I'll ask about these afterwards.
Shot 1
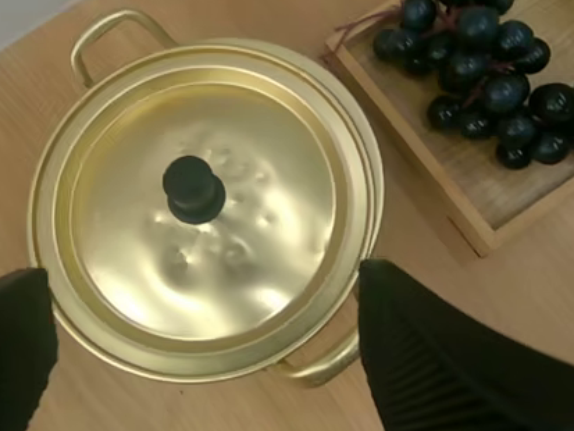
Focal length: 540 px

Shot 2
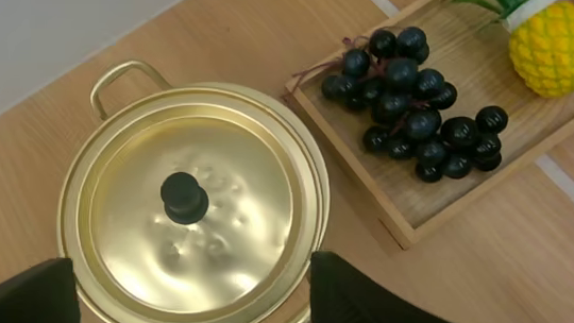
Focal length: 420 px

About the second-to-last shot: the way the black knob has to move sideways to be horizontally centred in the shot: right.
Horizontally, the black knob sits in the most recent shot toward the left.
